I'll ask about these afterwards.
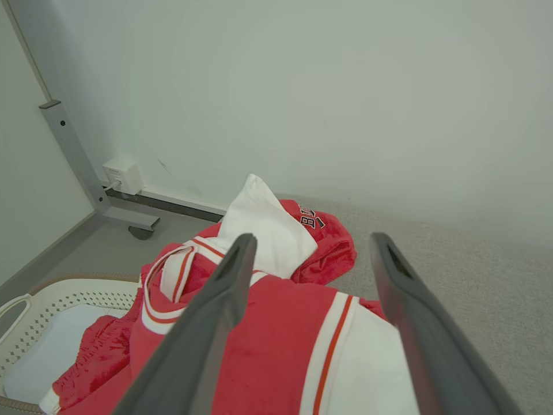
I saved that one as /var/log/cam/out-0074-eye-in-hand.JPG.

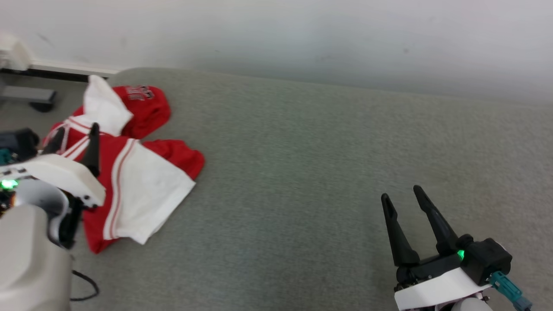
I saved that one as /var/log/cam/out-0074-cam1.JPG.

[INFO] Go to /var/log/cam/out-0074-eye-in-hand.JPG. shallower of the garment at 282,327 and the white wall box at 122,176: The garment
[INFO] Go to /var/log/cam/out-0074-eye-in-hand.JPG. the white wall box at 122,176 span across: 4 in
